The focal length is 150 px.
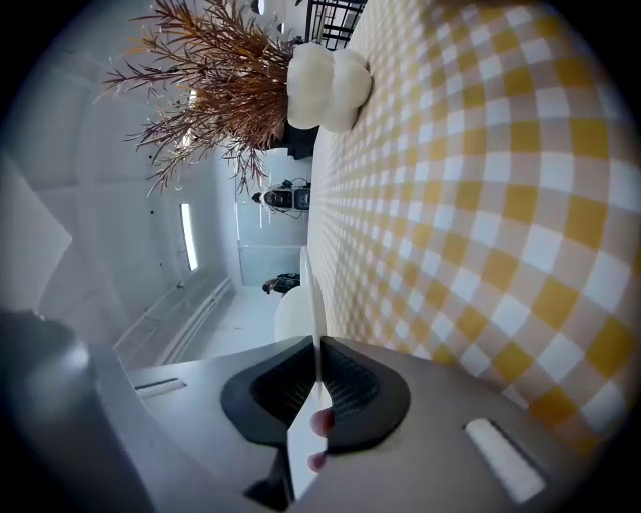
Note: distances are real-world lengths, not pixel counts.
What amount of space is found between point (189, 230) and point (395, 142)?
3.22 meters

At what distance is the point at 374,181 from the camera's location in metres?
0.12

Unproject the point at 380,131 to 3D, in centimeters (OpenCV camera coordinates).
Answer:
(4.9, -10.9, 10.1)

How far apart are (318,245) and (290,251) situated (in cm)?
329.1

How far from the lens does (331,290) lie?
295mm

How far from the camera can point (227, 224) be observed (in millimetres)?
3243

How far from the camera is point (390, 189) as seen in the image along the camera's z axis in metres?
0.10

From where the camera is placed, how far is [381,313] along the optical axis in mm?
110

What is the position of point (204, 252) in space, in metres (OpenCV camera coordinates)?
(-3.019, -0.185, 3.323)

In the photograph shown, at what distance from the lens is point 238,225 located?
10.786 ft

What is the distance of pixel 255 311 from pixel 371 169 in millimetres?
3631

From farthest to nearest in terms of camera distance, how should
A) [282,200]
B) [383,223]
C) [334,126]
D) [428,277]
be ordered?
[282,200] → [334,126] → [383,223] → [428,277]

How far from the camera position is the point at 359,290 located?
0.16 metres

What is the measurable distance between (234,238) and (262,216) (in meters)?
0.90

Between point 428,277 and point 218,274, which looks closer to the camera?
point 428,277

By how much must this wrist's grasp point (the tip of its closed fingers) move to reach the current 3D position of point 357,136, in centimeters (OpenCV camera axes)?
(4.9, -20.0, 4.2)

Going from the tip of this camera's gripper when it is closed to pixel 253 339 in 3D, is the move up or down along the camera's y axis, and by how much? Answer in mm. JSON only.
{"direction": "down", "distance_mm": 1445}

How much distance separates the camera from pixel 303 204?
1993mm

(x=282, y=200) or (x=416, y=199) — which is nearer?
(x=416, y=199)

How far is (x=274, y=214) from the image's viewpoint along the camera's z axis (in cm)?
331.1

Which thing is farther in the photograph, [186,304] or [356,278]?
[186,304]

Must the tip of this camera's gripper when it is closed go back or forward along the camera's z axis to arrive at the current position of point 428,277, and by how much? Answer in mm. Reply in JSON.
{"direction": "back", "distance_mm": 39}

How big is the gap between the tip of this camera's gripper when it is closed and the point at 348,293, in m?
0.09

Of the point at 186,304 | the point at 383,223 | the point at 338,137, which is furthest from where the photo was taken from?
the point at 186,304

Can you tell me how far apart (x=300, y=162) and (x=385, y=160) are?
3.56 metres

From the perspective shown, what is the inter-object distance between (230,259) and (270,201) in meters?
2.31

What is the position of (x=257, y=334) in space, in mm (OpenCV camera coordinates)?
(-1252, 1444, 2651)
